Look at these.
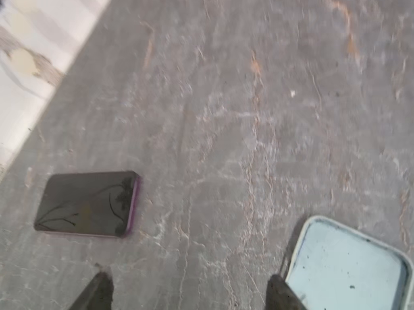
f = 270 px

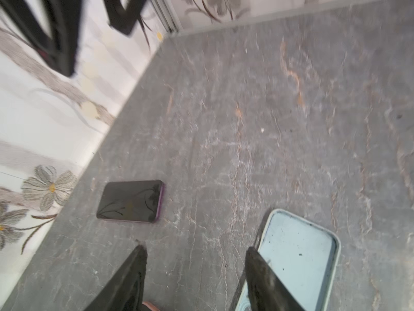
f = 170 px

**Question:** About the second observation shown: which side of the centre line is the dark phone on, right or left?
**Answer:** left

